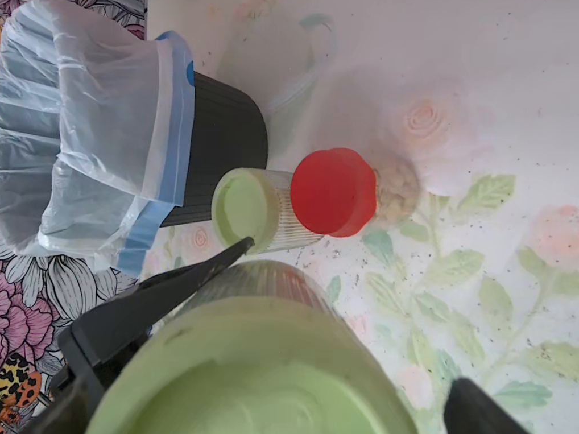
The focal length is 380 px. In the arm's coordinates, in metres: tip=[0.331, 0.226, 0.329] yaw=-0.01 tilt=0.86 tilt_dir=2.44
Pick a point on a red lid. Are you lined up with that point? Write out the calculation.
Red lid: at (333, 185)
Going straight down, the gripper lands at: (271, 396)
Error right in the picture ≈ -0.105 m, after correcting for the viewing angle (in raw pixels, the point is right of the landing spot)
Error up in the picture ≈ 0.054 m
Picture right, in the arm's axes = (cos(yaw), sin(yaw)) = (cos(-0.01), sin(-0.01)) = (1.000, -0.010)
Picture up, in the arm's axes = (-sin(yaw), cos(yaw)) = (0.010, 1.000)
Move = error right × picture right + error up × picture up = -0.105 × (1.000, -0.010) + 0.054 × (0.010, 1.000) = (-0.104, 0.055) m
New position = tip + move = (0.331, 0.226) + (-0.104, 0.055) = (0.227, 0.281) m
Length of the move = √((-0.104)² + 0.055²) = 0.118 m
Lined up (within 0.02 m)? 0.118 ≥ 0.02, so no
